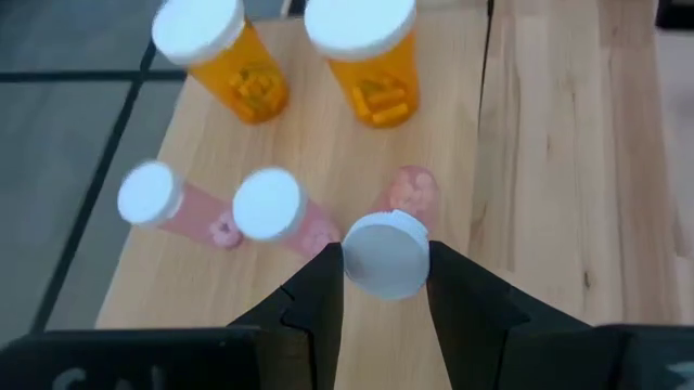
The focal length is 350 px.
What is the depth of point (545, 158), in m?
0.308
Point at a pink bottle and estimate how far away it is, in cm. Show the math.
Position in the image: (278, 216)
Opposite edges: (257, 240), (307, 196)
Size in pixels = √((307 − 257)² + (240 − 196)²) = 67 px
True size ≈ 2.3 cm
Distance = focal length × true size / size in pixels = 350 × 2.3 / 67 = 12.0 cm
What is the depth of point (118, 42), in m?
1.863
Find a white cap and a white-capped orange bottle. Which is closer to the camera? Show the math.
White cap: at (386, 242), depth ≈ 9.7 cm
White-capped orange bottle: at (206, 38), depth ≈ 15.5 cm
Compare the depths: 9.7 < 15.5
Closer to the camera: white cap
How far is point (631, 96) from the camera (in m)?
0.306
